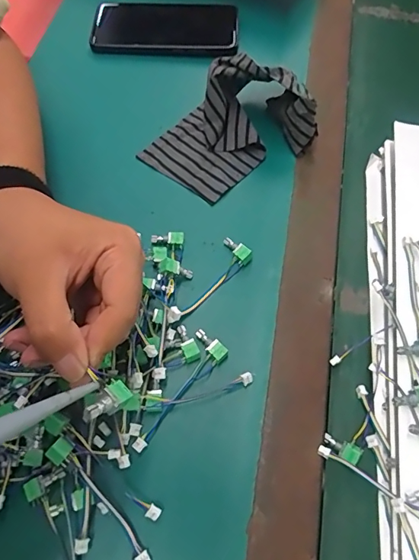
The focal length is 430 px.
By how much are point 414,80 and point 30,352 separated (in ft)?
1.72

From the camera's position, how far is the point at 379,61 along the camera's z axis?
53.3cm

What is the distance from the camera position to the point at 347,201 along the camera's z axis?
42.8cm

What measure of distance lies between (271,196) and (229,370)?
0.566ft

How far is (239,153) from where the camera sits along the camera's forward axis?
424 millimetres

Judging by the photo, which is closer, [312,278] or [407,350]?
[407,350]

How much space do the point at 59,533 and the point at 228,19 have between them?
1.781 feet

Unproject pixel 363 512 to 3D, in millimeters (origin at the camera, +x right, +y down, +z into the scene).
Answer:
(109, 164, 304)

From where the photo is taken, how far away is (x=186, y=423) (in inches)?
12.31

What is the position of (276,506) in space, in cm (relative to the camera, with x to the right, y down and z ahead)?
(4.5, 15.0, 28.6)

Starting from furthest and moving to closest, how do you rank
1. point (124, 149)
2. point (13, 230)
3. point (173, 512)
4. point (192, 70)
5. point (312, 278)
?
point (124, 149)
point (192, 70)
point (312, 278)
point (173, 512)
point (13, 230)

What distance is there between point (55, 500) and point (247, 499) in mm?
125

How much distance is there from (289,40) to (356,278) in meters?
0.29

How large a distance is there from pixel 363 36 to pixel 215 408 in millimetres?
507

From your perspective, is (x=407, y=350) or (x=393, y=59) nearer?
(x=407, y=350)

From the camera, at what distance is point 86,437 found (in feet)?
0.95

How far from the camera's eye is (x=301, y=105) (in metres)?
0.39

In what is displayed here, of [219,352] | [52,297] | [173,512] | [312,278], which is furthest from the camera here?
[312,278]

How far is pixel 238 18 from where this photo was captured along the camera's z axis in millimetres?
512

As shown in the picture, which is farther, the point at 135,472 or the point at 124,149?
the point at 124,149

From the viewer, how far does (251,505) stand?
28.7 cm

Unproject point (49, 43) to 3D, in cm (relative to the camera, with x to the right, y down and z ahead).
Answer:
(-19.7, -29.0, 53.5)

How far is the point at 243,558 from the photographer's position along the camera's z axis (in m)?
0.27
